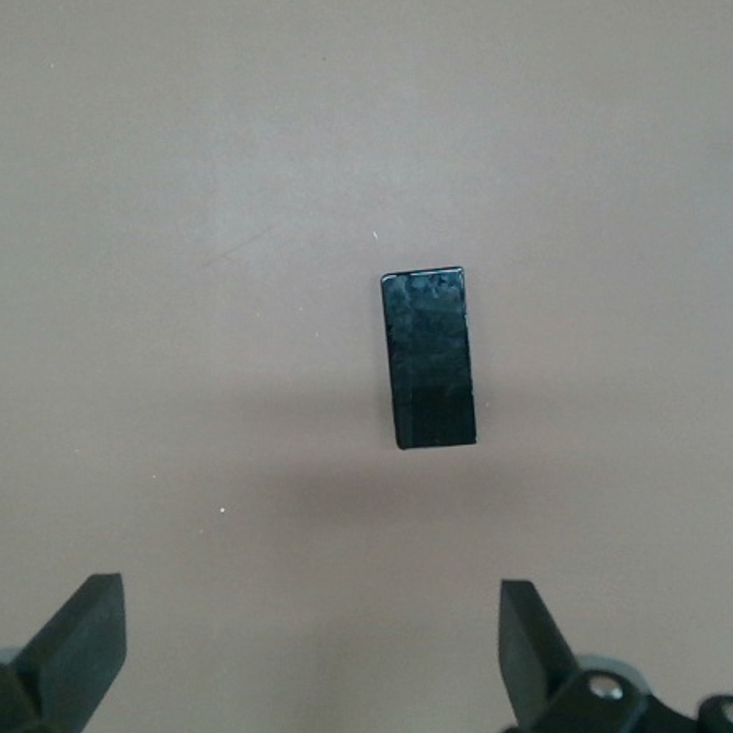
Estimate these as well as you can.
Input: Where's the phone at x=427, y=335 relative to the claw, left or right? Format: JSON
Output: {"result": "right"}
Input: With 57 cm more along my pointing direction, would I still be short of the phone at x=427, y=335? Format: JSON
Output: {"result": false}
